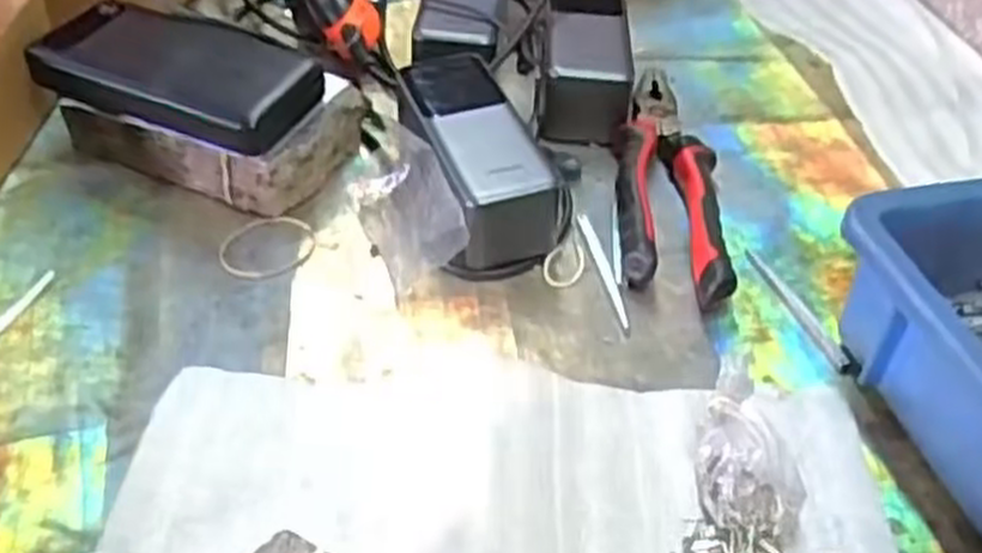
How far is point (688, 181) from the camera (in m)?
0.552
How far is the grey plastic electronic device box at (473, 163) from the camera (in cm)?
53.7
